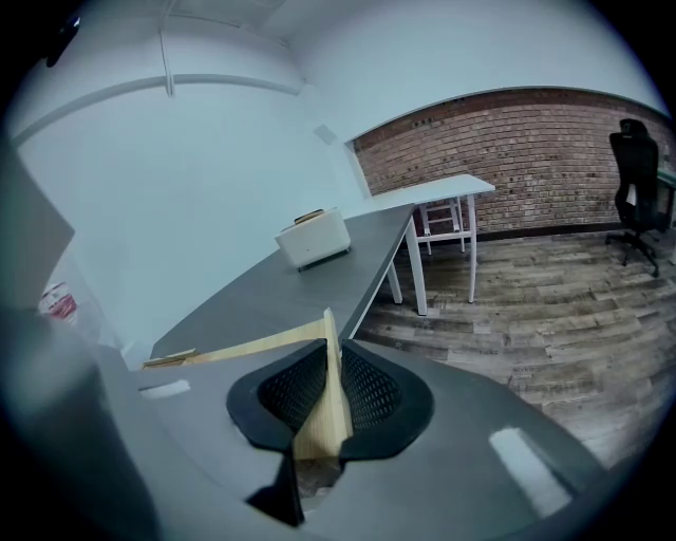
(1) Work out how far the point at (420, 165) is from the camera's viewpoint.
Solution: 127.5 centimeters
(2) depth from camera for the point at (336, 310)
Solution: 25.6 centimeters
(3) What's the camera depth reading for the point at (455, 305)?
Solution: 93.0 centimeters
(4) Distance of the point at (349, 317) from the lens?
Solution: 23.1 centimeters
